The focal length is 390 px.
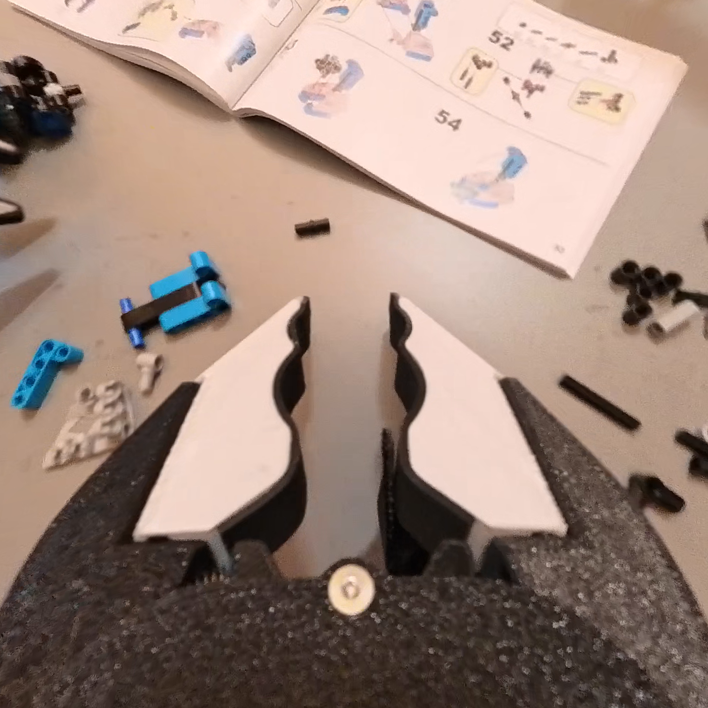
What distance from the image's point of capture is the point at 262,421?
0.083 meters

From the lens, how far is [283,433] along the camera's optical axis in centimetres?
8.0

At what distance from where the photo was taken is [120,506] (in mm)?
67

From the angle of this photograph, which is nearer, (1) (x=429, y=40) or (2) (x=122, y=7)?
(1) (x=429, y=40)

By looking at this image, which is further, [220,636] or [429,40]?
[429,40]

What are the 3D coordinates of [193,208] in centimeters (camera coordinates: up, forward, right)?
(7.2, 19.0, -7.9)

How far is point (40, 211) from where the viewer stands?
197mm

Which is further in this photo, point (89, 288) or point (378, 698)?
point (89, 288)

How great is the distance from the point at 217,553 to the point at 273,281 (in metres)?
0.132

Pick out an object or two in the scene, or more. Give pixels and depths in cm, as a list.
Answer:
- blue-and-black small assembly (183, 300): 17.1 cm
- short black pin (312, 227): 17.7 cm

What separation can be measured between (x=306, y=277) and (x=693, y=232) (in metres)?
0.168

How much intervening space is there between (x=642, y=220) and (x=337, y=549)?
0.187 m

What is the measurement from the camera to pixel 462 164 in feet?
0.584

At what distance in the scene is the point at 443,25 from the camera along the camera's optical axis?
7.37 inches

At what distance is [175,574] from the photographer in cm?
5.8

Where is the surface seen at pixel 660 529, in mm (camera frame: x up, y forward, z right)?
(-62, 143, 110)

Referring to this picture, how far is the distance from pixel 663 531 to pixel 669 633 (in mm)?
117

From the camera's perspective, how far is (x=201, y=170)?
0.194 m
